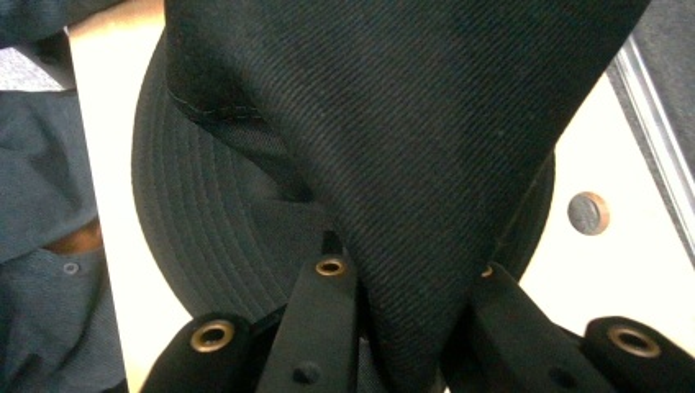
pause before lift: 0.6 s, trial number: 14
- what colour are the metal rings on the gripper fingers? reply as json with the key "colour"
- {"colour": "brass"}
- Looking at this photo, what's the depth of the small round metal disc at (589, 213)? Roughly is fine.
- 15 in
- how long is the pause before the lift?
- the pause before the lift is 0.6 s.
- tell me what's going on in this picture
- a dark hat with a wide brim is lying on a pale tabletop, with gripper fingers reaching in from the bottom of the view. the tabletop has a round hole in it on the right. some dark blue clothing shows along the left side.
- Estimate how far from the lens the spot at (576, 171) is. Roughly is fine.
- 16 in
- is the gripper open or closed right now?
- it's closed on a fold of fabric.
